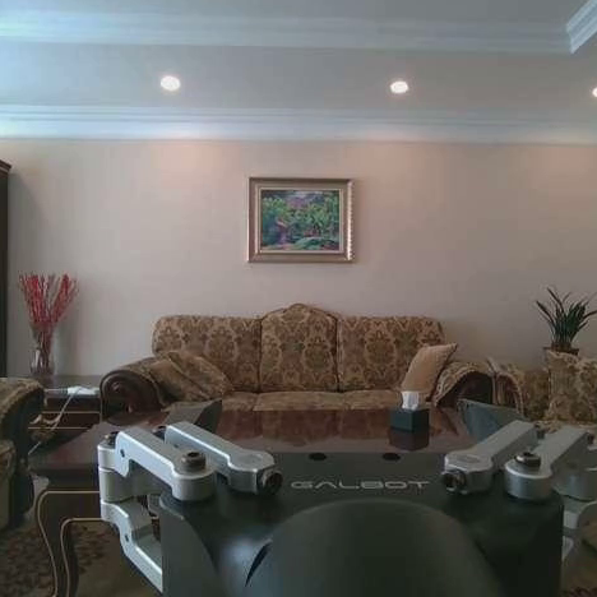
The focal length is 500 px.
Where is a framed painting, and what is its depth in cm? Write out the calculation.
Position in the image: (300, 218)
Edge pixels: (249, 220), (352, 220)
Apparent span = 352 - 249 = 103 px
True span ~ 79.7 cm
Depth = focal length * true span / apparent span = 500 * 79.7 / 103 = 386.9 cm
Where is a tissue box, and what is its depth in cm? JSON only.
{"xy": [411, 416], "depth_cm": 206.4}
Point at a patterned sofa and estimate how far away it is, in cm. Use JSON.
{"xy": [297, 355], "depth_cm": 352.6}
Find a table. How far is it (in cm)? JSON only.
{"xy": [297, 429], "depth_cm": 215.4}
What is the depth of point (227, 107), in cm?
382.4
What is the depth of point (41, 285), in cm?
356.4
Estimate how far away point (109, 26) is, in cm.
280.7
